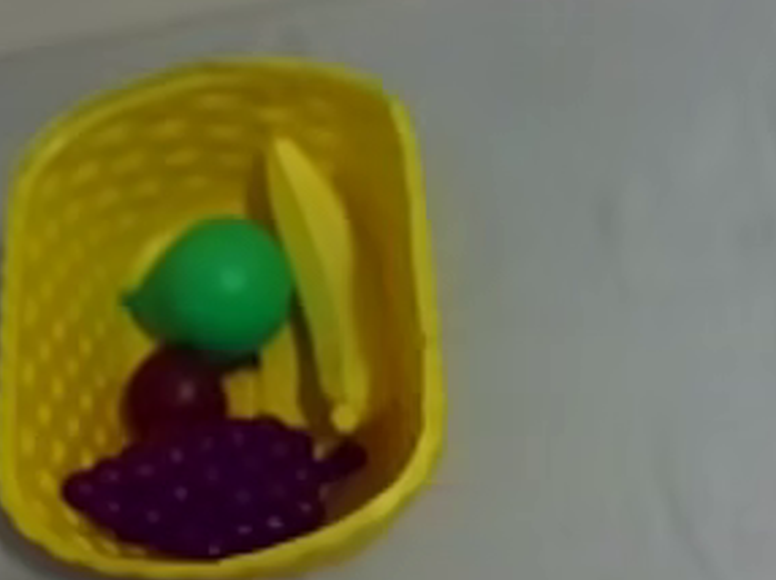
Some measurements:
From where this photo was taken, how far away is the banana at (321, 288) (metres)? About 0.500 metres from the camera.
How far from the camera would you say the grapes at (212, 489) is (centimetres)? About 45.0 centimetres.
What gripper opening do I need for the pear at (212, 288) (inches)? I'd say 2.8 inches.
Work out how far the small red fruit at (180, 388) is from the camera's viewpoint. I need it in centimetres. Approximately 49.2 centimetres.
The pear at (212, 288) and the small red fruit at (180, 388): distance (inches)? Roughly 2.0 inches.
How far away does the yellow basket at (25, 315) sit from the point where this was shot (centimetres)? Looks like 46.7 centimetres.
